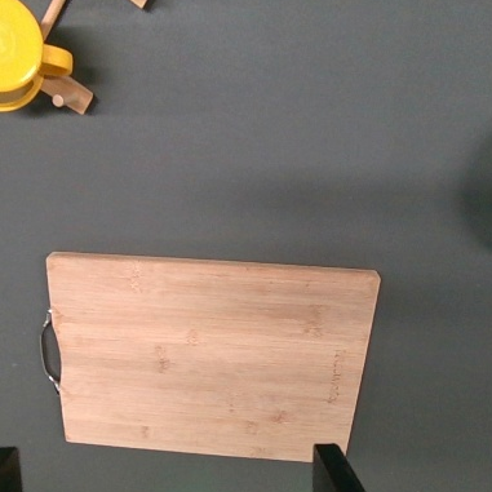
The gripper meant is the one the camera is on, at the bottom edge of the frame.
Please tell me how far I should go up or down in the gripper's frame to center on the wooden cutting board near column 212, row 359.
down: 1.8 inches
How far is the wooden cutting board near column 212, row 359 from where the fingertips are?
~14.5 inches
